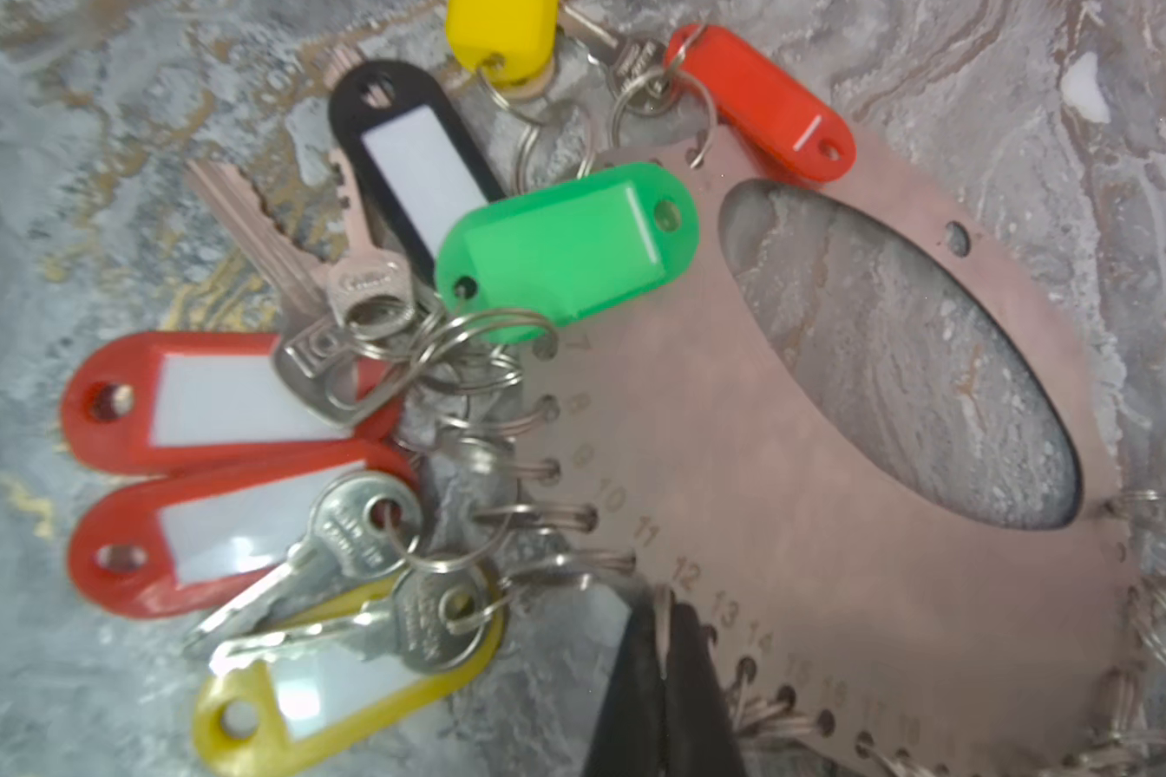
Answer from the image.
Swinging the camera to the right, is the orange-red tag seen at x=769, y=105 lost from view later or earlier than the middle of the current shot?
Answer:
later
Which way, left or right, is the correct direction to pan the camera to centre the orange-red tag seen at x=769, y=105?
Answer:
right
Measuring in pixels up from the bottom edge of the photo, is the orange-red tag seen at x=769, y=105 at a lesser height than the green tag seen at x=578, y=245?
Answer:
no
